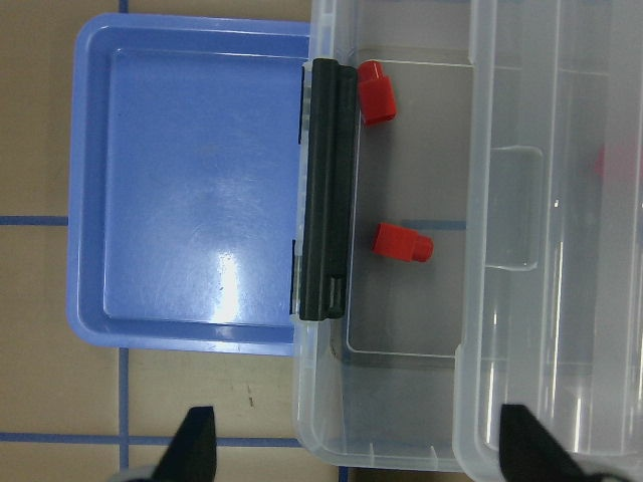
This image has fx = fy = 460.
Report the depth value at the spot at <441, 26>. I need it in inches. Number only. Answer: 19.1
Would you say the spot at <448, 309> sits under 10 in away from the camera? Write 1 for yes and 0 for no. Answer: 0
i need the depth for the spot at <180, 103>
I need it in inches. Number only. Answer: 19.1
